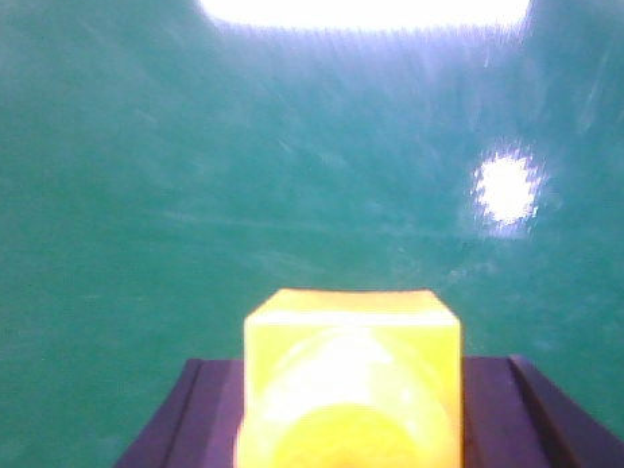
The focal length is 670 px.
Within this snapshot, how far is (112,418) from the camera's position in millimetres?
284

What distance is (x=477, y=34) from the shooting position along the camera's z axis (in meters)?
0.31

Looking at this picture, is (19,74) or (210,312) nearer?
(210,312)

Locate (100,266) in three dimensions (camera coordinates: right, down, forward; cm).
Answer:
(-9.3, 1.4, 30.1)

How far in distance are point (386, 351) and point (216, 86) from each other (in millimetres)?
244

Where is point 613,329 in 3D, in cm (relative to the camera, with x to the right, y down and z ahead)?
(12.3, 3.9, 26.6)

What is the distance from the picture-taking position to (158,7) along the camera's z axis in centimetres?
33.1

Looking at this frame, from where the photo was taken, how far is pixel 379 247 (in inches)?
11.37

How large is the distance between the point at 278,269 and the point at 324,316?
0.627ft

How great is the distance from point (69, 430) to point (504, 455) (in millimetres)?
238

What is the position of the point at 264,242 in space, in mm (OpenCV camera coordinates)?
(-21, 4, 296)

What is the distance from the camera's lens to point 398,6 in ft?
1.03

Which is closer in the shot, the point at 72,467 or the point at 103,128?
the point at 72,467

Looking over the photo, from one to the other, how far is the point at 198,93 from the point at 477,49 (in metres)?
0.13

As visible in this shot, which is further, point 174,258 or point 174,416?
point 174,258

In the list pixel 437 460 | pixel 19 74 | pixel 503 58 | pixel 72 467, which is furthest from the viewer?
pixel 19 74

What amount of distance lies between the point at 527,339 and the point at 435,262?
49mm

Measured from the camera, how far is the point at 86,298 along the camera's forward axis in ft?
0.98

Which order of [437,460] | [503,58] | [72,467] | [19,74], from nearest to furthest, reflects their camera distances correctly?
[437,460], [72,467], [503,58], [19,74]

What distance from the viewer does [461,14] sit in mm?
310

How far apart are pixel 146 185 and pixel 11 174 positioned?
0.208ft

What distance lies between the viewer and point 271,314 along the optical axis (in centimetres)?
10.2

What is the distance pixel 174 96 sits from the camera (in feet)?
1.04
